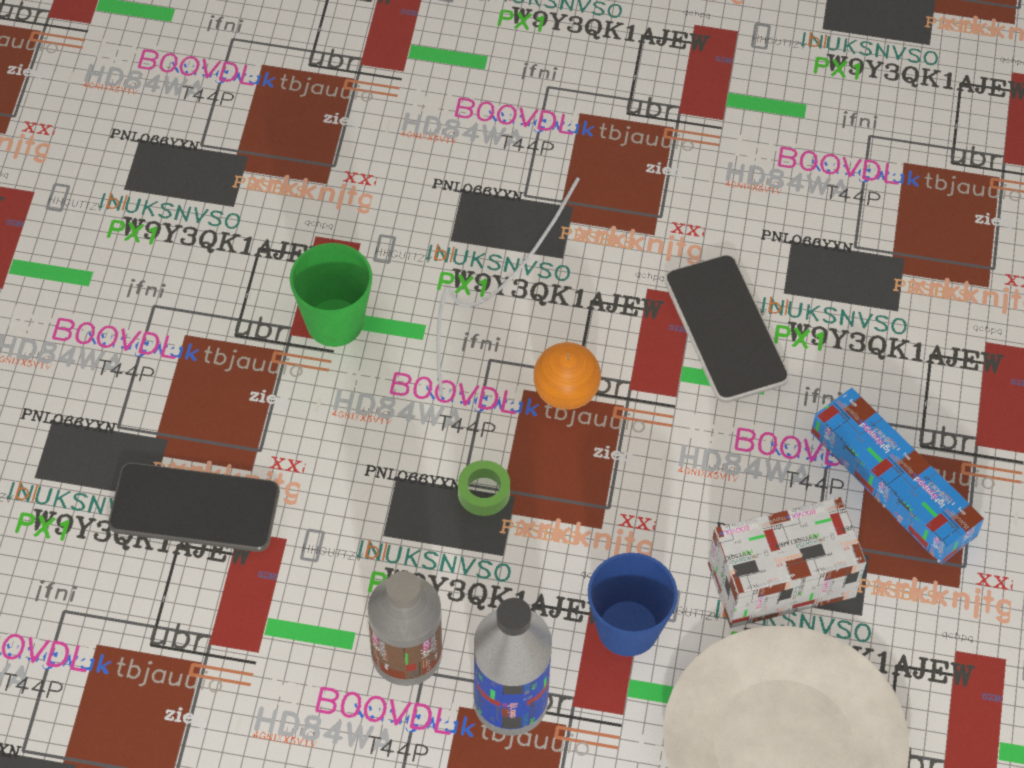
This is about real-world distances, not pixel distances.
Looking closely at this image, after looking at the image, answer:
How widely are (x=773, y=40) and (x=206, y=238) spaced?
0.64 metres

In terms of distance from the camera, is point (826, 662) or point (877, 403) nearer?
point (826, 662)

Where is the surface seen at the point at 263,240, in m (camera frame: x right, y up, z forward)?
(-0.252, 0.145, 2.567)

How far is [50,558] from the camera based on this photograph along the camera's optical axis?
238.3cm

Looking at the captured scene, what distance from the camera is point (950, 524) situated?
2373 millimetres

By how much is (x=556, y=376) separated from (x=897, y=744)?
473 millimetres

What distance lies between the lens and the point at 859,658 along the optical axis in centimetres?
232.3

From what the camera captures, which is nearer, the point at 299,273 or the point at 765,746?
the point at 765,746

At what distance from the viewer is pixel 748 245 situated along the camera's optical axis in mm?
2573

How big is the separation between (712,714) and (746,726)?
0.107 feet

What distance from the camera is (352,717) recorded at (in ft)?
7.57

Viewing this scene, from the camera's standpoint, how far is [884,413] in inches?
97.49

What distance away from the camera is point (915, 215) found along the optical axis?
259.4 cm

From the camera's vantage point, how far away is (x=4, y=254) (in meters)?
2.55

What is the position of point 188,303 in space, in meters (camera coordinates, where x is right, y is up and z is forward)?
(-0.322, 0.080, 2.528)

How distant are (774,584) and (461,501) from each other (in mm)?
316

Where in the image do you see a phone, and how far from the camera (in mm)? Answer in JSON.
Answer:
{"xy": [726, 328], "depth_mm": 2513}
